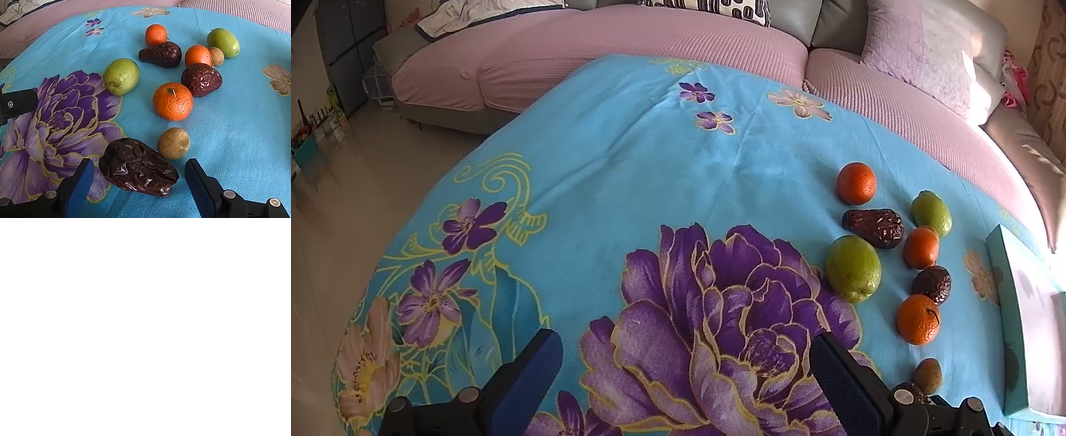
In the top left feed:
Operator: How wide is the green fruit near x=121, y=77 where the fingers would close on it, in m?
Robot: Approx. 0.042 meters.
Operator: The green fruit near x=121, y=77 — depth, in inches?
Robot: Approx. 6.5 inches.
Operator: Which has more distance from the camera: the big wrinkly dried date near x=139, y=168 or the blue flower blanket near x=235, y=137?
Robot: The blue flower blanket.
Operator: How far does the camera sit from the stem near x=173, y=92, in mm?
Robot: Approx. 138 millimeters.
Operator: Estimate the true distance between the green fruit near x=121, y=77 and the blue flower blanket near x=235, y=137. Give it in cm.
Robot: Approx. 12.3 centimeters.
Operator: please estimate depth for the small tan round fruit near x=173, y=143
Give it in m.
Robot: Approx. 0.118 meters.
